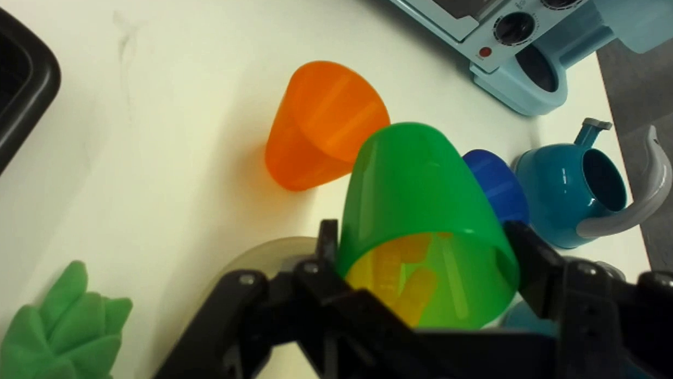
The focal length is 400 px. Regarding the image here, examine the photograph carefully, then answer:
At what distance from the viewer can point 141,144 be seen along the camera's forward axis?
261mm

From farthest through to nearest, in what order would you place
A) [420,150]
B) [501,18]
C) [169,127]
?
[501,18] → [169,127] → [420,150]

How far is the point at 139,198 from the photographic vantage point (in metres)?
0.25

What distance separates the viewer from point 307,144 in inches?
9.69

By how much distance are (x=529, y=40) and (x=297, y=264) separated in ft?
1.33

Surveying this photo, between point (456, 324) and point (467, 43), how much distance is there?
0.36 meters

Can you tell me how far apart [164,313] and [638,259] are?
61.4cm

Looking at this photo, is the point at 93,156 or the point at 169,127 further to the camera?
the point at 169,127

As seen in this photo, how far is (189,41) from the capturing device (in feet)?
1.01

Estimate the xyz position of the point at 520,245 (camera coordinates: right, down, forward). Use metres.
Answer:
(0.067, 0.020, 0.144)

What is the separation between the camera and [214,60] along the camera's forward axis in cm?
31.2

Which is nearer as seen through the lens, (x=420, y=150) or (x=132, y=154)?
(x=420, y=150)

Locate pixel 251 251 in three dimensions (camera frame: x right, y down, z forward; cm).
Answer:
(-5.3, 3.9, 24.8)

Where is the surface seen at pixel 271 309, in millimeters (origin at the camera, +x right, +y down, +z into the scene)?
(-18, 34, 112)

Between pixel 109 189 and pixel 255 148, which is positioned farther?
pixel 255 148

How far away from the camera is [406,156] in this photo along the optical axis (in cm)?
16.9

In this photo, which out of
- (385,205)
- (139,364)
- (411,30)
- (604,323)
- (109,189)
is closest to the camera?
(604,323)

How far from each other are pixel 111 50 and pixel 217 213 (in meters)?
0.13

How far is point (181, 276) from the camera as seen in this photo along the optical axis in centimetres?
24.5

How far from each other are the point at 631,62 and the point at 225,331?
3.499 ft

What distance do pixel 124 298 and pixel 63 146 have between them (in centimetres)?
9.7

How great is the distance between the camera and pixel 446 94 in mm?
456

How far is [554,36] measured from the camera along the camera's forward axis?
19.82 inches
